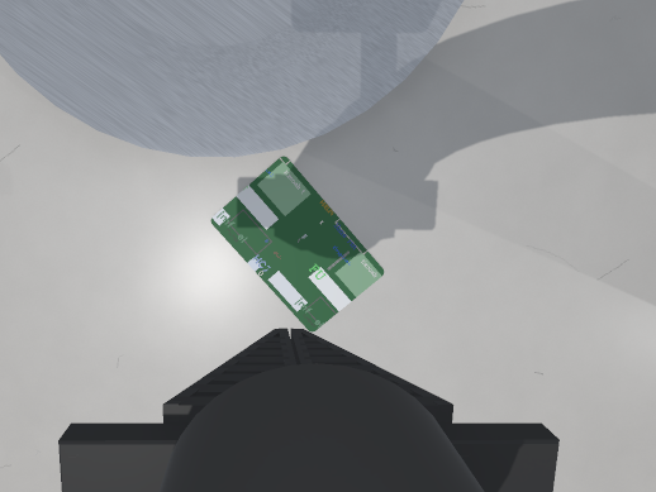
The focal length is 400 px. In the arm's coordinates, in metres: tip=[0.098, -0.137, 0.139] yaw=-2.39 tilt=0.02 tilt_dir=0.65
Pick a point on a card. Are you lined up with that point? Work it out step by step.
Card: pixel (296, 244)
Spot straight below the gripper: (281, 278)
Gap right in the image ~ 0.008 m
Gap up in the image ~ 0.019 m
Image right, in the arm's axes = (cos(yaw), sin(yaw)) = (cos(-2.39), sin(-2.39)) = (-0.731, -0.683)
Image up, in the arm's axes = (-sin(yaw), cos(yaw)) = (0.683, -0.731)
Move = gap right * image right + gap up * image up = 0.008 * (-0.731, -0.683) + 0.019 * (0.683, -0.731) = (0.007, -0.019) m
Target = tip + move = (0.098, -0.137) + (0.007, -0.019) = (0.105, -0.156) m
Distance to move = sqrt(0.007**2 + (-0.019)**2) = 0.02025 m
Lined up (within 0.02 m)? 0.02025 >= 0.02, so no
